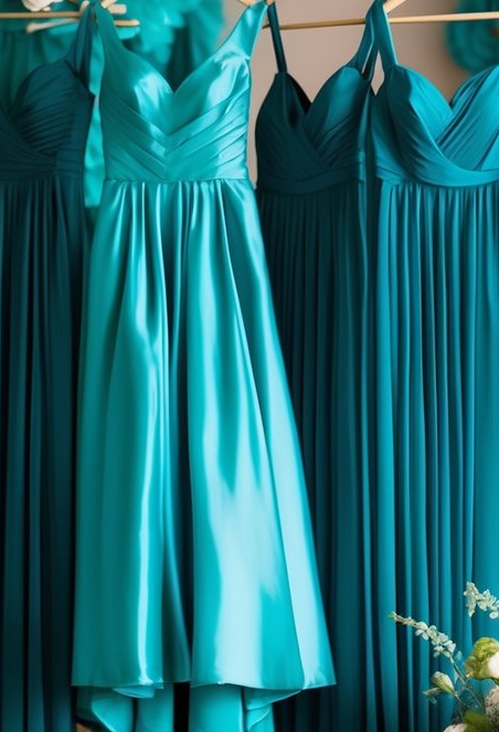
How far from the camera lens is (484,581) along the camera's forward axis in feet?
8.21

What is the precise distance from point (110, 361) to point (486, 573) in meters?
0.77

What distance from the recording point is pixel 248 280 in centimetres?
249

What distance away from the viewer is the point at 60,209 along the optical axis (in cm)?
253

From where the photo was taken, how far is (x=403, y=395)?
2.51 m

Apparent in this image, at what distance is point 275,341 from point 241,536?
359 millimetres

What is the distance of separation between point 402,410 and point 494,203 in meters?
0.42

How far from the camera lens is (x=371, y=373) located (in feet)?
8.26

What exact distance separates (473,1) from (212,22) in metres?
0.70

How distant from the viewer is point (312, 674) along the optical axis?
241 cm

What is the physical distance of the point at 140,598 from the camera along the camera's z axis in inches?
91.7

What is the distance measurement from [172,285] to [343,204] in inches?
14.0

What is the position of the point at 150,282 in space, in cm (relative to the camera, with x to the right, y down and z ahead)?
(-18, -15, 247)

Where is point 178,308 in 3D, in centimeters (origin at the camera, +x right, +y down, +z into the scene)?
(-13, -10, 247)

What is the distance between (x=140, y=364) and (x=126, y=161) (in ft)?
1.27

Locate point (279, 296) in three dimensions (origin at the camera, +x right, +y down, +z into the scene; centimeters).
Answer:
(6, -14, 266)

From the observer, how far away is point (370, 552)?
2.51 m

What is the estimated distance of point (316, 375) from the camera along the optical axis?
2597 millimetres
